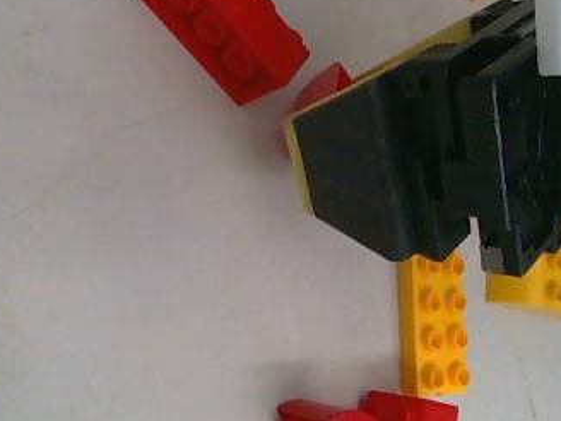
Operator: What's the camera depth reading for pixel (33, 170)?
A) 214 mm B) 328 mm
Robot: A) 214 mm
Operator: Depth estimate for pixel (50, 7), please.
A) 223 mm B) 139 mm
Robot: A) 223 mm
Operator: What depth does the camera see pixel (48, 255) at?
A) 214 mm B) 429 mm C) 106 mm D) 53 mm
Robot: A) 214 mm
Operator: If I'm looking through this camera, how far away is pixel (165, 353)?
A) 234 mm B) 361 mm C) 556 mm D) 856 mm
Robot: A) 234 mm
